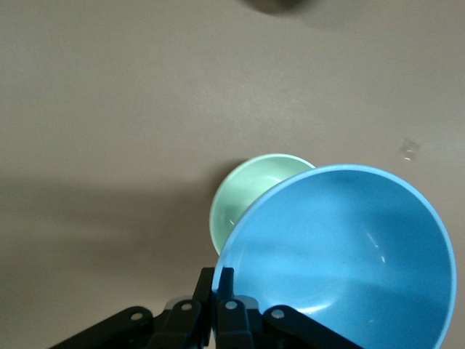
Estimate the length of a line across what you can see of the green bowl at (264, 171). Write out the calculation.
Physical size ≈ 11.1 cm
Edge pixels: (209, 226), (289, 155)
Apparent size = √((289 - 209)² + (226 - 155)²) = 107 px
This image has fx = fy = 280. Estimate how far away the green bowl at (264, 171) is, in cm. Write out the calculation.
Depth = focal length × physical size / apparent size = 280 × 11.1 / 107 = 29.0 cm
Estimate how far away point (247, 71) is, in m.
0.314
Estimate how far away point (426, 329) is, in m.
0.153
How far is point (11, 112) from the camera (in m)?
0.271
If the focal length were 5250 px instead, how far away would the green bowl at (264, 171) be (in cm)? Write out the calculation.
Depth = focal length × physical size / apparent size = 5250 × 11.1 / 107 = 544.6 cm
